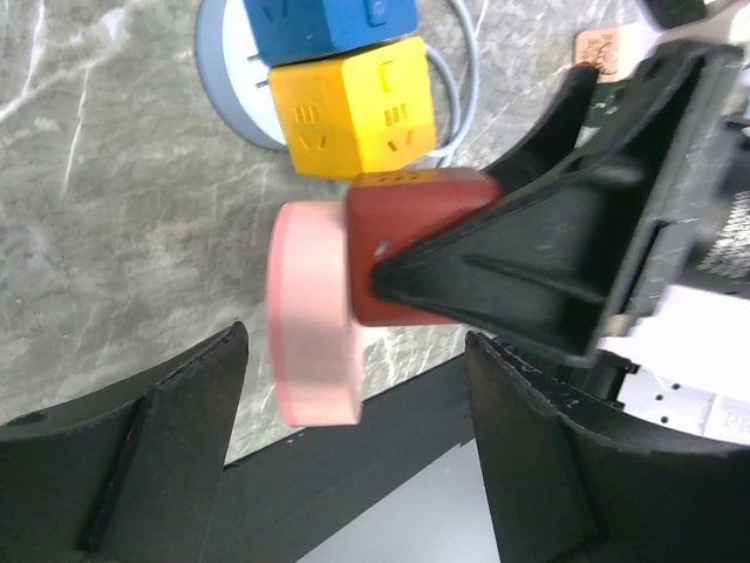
Which is safer from a crop that removes the top part of the photo, the round pink socket or the yellow socket cube at 355,110?
A: the round pink socket
B: the yellow socket cube
A
Working up from the photo's lower edge, would the yellow socket cube at 355,110 be met sooner than the round pink socket?
A: no
B: yes
A
